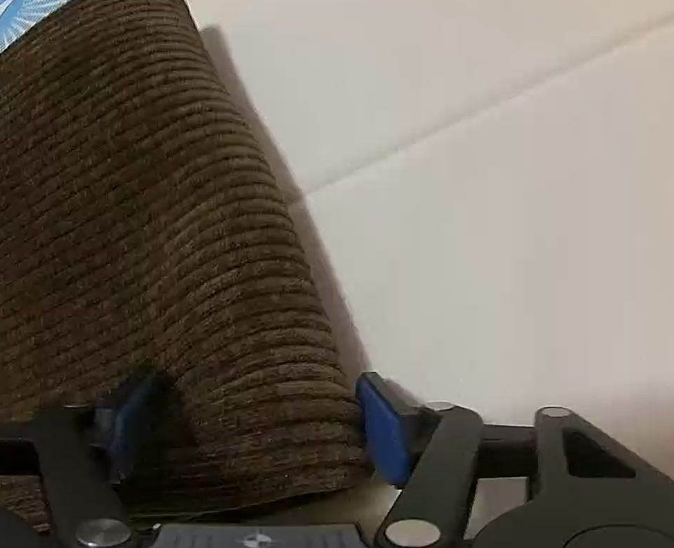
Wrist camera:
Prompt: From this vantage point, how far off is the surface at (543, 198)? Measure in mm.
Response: Estimated at 192 millimetres.

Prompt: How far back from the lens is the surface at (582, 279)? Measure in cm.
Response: Approximately 17.7 centimetres.

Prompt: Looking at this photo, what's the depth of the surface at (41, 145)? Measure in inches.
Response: 6.5 inches.

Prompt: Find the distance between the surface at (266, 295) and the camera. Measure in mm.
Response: 143 millimetres, roughly.

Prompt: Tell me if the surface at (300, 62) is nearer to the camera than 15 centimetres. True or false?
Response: false

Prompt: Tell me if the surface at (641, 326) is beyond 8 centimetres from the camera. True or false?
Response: true

